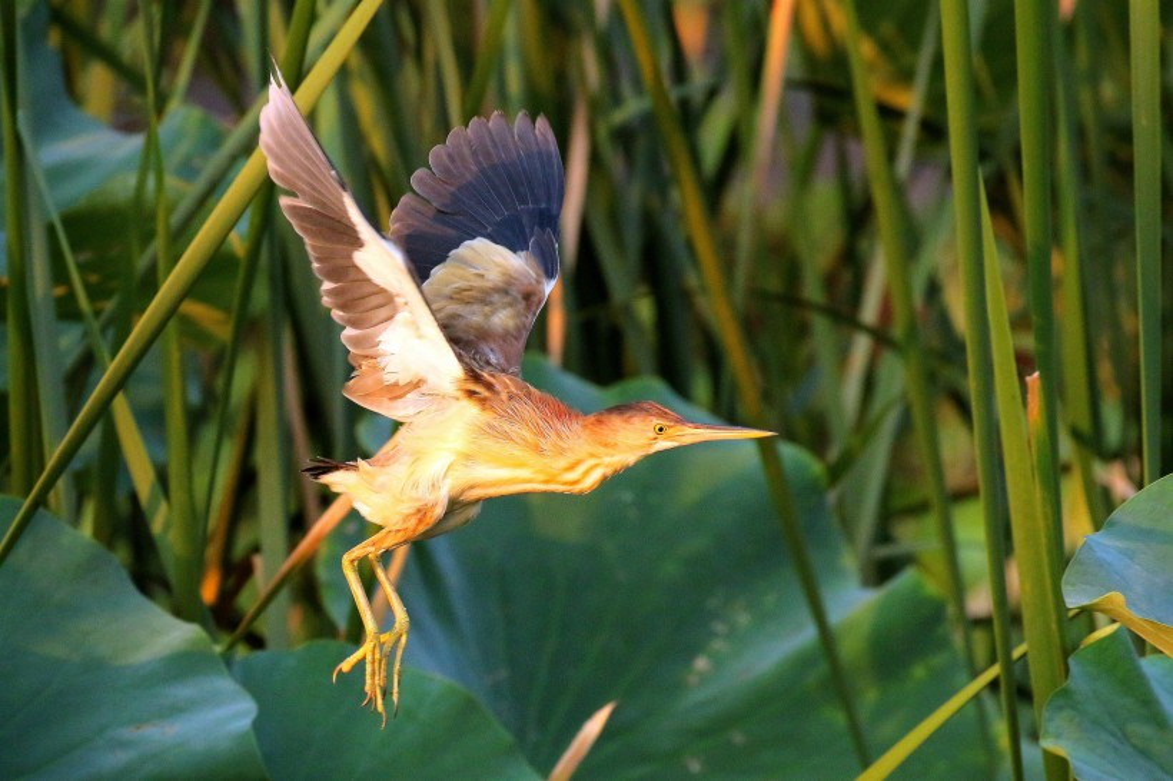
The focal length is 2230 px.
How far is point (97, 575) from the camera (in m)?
1.832
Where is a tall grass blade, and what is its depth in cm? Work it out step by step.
Pixel: (1024, 508)
Edges: (986, 212), (1059, 778)
Size in the image = √((1059 − 986)² + (778 − 212)²) = 571 px
Actual size ≈ 39.0 cm
Depth = focal length × actual size / size in the image = 2230 × 39.0 / 571 = 152.3 cm
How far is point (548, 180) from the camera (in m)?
1.826
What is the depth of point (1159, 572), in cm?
163.9
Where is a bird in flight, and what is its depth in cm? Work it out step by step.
Pixel: (449, 344)
Edges: (398, 704), (432, 149)
Size in the image = √((432 − 398)² + (704 − 149)²) = 556 px
Actual size ≈ 38.0 cm
Depth = focal length × actual size / size in the image = 2230 × 38.0 / 556 = 152.4 cm
